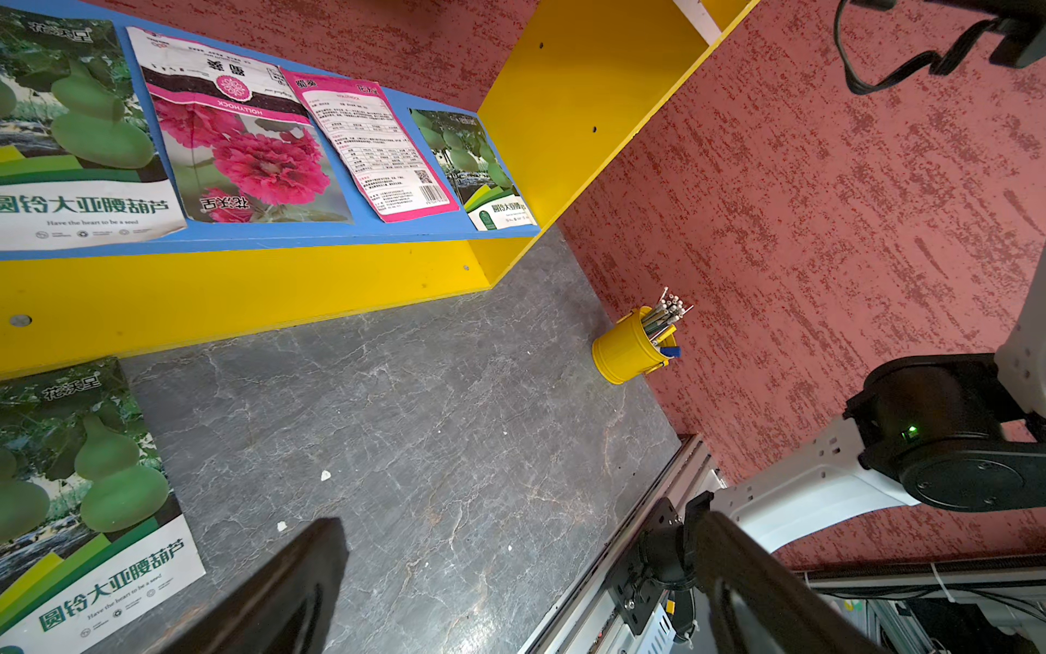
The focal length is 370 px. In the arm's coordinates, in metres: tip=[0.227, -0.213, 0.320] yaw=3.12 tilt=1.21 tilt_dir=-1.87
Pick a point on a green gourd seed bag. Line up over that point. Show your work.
Green gourd seed bag: at (85, 497)
Going straight down, the gripper lands at: (295, 597)
Error right in the image ≈ -0.151 m
Error up in the image ≈ 0.050 m
Image right, in the arm's axes = (cos(yaw), sin(yaw)) = (cos(3.12), sin(3.12)) = (-1.000, 0.022)
Image up, in the arm's axes = (-sin(yaw), cos(yaw)) = (-0.022, -1.000)
Move = error right × image right + error up × image up = -0.151 × (-1.000, 0.022) + 0.050 × (-0.022, -1.000) = (0.150, -0.053) m
New position = tip + move = (0.227, -0.213) + (0.150, -0.053) = (0.377, -0.266) m
Distance to move = √(0.150² + (-0.053)²) = 0.159 m
Lined up before moving (within 0.02 m)? 0.159 ≥ 0.02, so no
